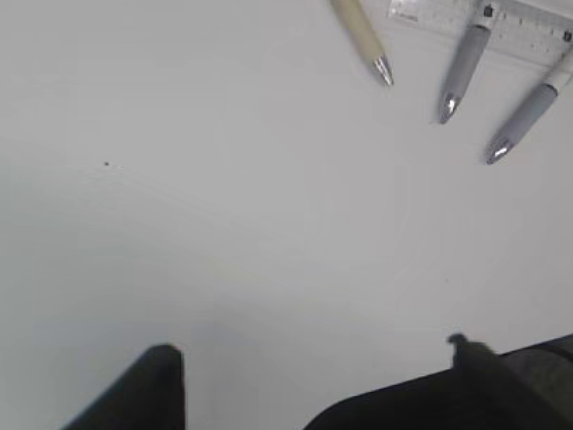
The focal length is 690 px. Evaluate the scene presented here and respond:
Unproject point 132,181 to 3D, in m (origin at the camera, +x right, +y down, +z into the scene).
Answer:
(-0.075, -0.016, 0.341)

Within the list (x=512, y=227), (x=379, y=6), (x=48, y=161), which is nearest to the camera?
(x=48, y=161)

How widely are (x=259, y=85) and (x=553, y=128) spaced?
17.4 cm

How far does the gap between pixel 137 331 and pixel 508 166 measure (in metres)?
0.222

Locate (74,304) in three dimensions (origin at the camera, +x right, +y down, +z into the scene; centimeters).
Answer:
(-10.1, 4.3, 33.8)

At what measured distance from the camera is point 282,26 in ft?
1.166

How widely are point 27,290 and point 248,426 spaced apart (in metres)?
0.129

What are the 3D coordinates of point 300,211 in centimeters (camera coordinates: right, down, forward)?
(0.7, -0.2, 36.3)

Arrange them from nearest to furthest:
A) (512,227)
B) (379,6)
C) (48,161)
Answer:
(48,161)
(379,6)
(512,227)

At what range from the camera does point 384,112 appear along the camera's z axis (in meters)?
0.372

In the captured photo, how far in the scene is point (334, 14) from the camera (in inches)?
14.24

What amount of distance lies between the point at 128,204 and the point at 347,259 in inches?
4.62

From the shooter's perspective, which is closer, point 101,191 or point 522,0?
point 101,191

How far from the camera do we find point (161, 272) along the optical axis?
0.347 m

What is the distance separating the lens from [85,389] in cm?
34.1

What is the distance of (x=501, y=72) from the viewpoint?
38.8cm

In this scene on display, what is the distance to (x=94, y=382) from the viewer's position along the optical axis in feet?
1.122

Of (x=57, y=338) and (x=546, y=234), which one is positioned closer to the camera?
(x=57, y=338)

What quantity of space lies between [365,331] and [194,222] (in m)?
0.110

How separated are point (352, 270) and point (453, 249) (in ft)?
0.198

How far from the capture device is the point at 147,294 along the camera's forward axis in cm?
34.6

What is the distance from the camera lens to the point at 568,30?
389mm

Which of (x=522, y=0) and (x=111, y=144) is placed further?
(x=522, y=0)
